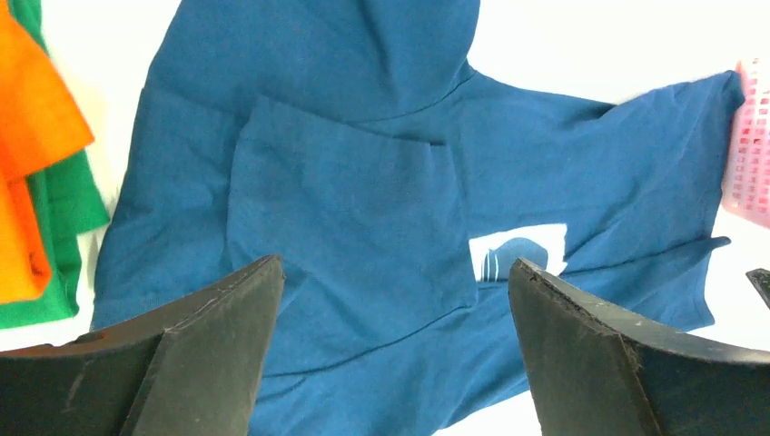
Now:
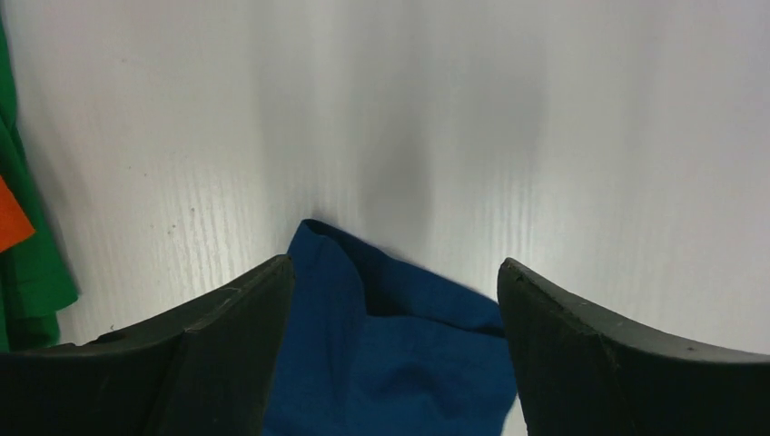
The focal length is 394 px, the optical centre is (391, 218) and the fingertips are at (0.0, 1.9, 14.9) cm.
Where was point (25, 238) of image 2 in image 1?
[80, 148]
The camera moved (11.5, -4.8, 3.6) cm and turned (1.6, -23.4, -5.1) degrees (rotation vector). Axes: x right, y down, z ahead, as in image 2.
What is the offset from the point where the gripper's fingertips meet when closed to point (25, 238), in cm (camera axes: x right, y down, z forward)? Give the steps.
Same point in image 1: (80, 148)
Lens distortion: small
Without the rotation = (80, 148) rotated by (-1.6, 23.4, 5.1) degrees = (292, 155)
Shift in x = 292 - 25 = 267 px
Pixels from centre = 292 - 391 = -99 px
Depth = (focal length · move right - pixels from centre · move ahead) / shift = (394 · 11.5 - (-99) · 3.6) / 267 = (4531 - (-356.4)) / 267 = 4887.4 / 267 = 18.3 cm
Right of the camera ≈ -17.3 cm
Down from the camera ≈ 1.0 cm
Offset = (right, down, depth) - fingertips = (-17.3, 1.0, 18.3) - (0.0, 1.9, 14.9) = (-17.3, -0.9, 3.4) cm
Is that point where the fingertips would close? no
